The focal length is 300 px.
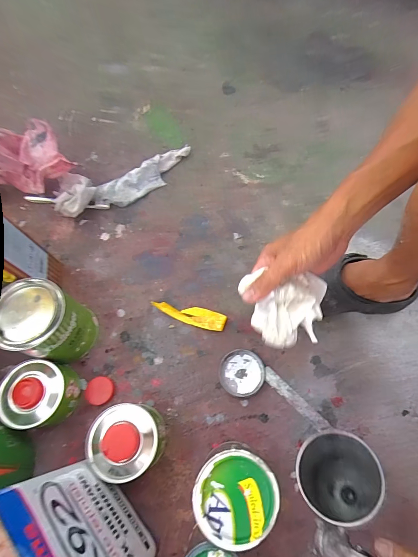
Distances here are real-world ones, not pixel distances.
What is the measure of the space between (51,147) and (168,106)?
1.027 ft

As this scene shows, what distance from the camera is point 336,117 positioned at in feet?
2.427

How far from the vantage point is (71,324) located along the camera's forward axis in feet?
1.577

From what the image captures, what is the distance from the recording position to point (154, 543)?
0.422 m

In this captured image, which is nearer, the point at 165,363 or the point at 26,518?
the point at 26,518

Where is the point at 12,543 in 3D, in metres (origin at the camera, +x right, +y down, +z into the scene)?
(-0.158, 0.214, 0.245)

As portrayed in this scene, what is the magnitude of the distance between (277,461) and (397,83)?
92.3cm

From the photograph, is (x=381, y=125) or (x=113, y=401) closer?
(x=113, y=401)

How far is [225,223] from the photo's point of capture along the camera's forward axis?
2.115 ft

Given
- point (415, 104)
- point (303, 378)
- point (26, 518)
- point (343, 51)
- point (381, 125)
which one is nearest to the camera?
point (26, 518)

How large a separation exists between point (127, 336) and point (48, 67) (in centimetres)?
86.9

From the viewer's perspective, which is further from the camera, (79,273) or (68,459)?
(79,273)

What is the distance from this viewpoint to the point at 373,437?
467 millimetres

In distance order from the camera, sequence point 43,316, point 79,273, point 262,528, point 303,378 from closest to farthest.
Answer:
point 262,528, point 43,316, point 303,378, point 79,273

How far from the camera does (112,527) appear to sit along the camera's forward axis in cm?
36.5

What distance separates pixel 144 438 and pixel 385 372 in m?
0.412

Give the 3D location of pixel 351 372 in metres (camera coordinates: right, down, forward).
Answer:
(0.246, 0.162, 0.508)

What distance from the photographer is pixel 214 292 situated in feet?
1.926

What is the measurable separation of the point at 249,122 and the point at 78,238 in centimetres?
48.9

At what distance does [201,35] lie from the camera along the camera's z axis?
36.42 inches

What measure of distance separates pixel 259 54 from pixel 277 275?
0.822m

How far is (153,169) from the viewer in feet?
2.297

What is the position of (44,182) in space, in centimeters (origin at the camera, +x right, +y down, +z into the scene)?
(-36.2, -21.1, 69.5)
